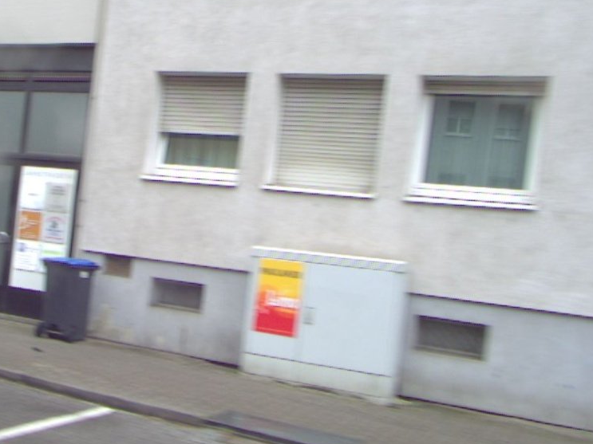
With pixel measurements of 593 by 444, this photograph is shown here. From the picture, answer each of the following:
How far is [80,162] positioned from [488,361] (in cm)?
593

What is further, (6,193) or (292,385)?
(6,193)

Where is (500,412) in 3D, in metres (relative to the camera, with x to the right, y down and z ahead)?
(2.16, 2.02, 9.18)

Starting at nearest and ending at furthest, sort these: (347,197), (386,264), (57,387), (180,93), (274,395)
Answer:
1. (57,387)
2. (274,395)
3. (386,264)
4. (347,197)
5. (180,93)

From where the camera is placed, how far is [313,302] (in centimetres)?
919

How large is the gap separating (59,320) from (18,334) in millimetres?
750

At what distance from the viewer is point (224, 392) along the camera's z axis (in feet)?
26.2

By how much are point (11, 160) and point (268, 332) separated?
496 cm

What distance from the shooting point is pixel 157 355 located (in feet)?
32.1

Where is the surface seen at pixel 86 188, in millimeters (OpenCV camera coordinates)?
(-2940, -470, 10831)

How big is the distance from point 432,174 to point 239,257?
98.2 inches

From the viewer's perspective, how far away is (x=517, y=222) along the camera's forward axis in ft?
30.5

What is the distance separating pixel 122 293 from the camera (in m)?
10.5

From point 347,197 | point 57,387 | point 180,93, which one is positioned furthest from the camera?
point 180,93

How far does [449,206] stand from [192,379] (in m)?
3.45

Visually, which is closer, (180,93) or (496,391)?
(496,391)

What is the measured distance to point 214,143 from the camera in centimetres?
1084

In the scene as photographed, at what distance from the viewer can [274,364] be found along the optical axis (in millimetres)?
9228

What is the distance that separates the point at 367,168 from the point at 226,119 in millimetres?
1965

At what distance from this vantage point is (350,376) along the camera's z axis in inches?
355

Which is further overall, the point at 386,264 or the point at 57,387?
the point at 386,264

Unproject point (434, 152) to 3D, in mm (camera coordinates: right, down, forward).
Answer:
(1601, -787, 10117)

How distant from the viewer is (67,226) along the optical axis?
36.1 ft
